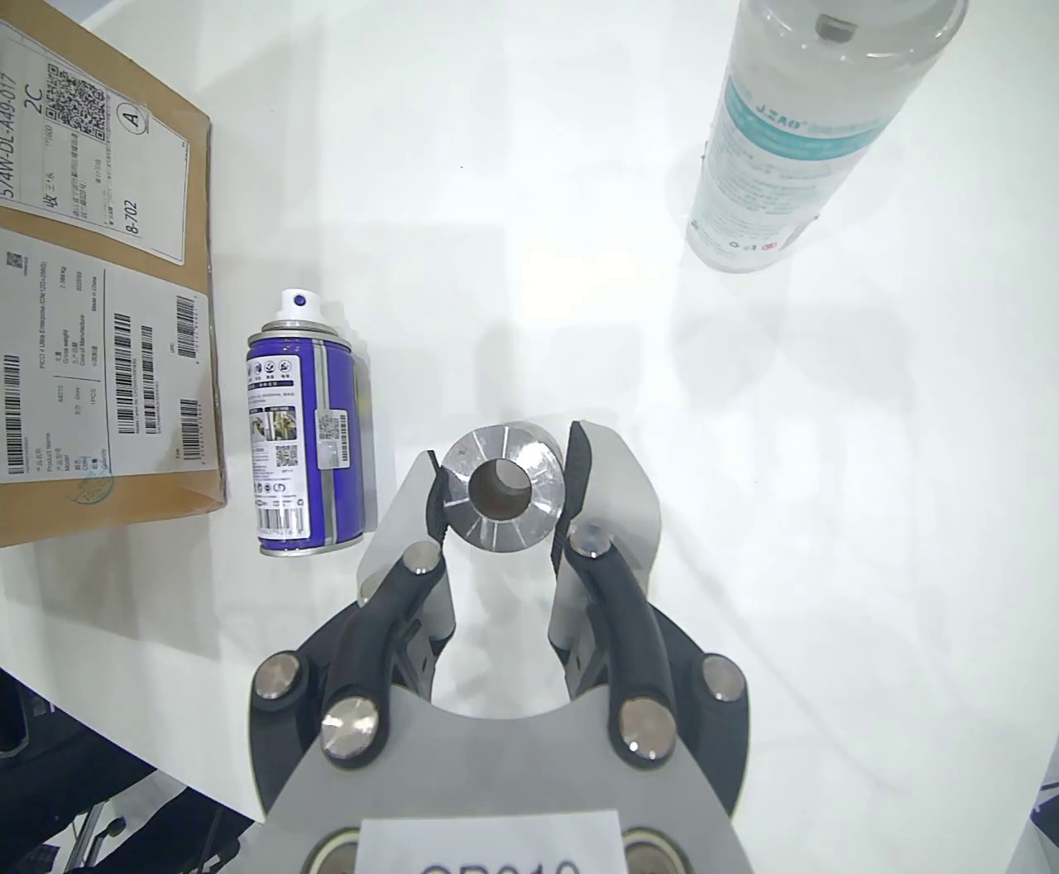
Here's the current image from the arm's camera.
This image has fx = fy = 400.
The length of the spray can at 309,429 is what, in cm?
approx. 11.7 centimeters

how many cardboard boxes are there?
just one

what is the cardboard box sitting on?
it's sitting on the white table.

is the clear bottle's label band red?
no, the band on its label is teal.

